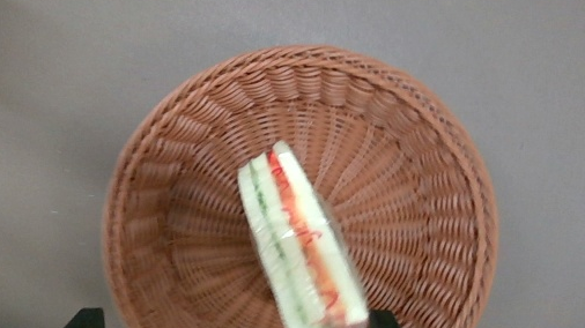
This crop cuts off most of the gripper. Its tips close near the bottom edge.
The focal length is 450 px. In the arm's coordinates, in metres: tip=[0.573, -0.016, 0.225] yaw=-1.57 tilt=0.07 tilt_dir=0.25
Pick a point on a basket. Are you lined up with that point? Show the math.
Basket: at (398, 170)
Where the gripper would land: (258, 228)
Offset right in the image ≈ 0.112 m
Offset up in the image ≈ 0.033 m
Image right, in the arm's axes = (cos(yaw), sin(yaw)) = (cos(-1.57), sin(-1.57)) = (0.001, -1.000)
Image up, in the arm's axes = (-sin(yaw), cos(yaw)) = (1.000, 0.001)
Move = offset right × image right + offset up × image up = 0.112 × (0.001, -1.000) + 0.033 × (1.000, 0.001) = (0.033, -0.112) m
Goal = tip + move = (0.573, -0.016) + (0.033, -0.112) = (0.606, -0.128) m
Distance to move = √(0.033² + (-0.112)²) = 0.117 m
Lined up (within 0.02 m)? 0.117 ≥ 0.02, so no
